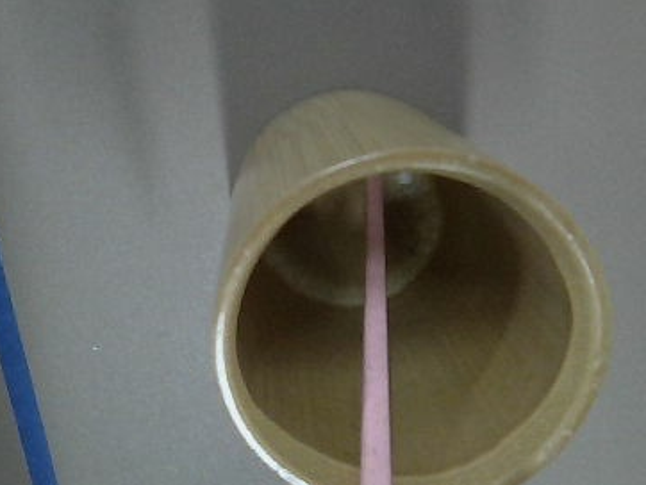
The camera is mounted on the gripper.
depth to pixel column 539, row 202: 6.0 in
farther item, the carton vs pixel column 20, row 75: not in view
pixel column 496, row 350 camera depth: 7.8 in
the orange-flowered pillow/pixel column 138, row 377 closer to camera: can't see any orange-flowered pillow
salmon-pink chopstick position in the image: column 375, row 459
